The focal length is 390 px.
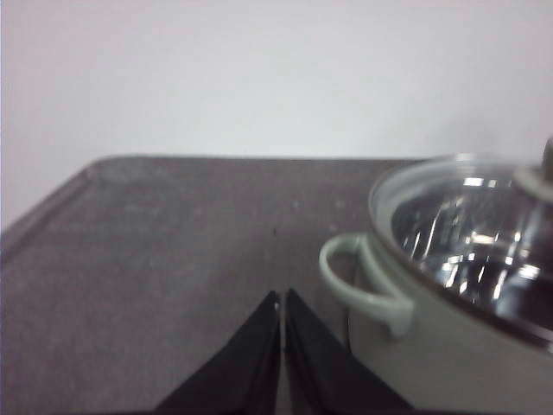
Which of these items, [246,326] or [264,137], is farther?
[264,137]

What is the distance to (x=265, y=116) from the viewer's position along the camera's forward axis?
733mm

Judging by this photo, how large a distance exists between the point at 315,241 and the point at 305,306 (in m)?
0.389

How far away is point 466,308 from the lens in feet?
0.599

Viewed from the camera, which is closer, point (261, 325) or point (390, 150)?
point (261, 325)

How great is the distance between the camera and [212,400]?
0.071 metres

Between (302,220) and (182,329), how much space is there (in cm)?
23.9

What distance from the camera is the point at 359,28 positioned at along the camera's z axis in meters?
0.652

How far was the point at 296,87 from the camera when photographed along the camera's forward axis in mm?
705

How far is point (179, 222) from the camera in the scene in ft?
1.774

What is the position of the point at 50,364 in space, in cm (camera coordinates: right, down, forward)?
(-19.7, 13.1, 32.8)

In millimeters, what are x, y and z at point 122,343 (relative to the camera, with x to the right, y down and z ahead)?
(-146, 121, 350)

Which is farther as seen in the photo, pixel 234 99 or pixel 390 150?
pixel 390 150

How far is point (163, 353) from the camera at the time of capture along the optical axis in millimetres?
341

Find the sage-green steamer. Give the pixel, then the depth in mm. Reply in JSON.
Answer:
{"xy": [431, 337], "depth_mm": 201}

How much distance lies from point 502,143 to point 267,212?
492 mm

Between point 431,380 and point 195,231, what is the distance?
1.231 feet

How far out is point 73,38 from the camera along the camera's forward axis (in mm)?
668
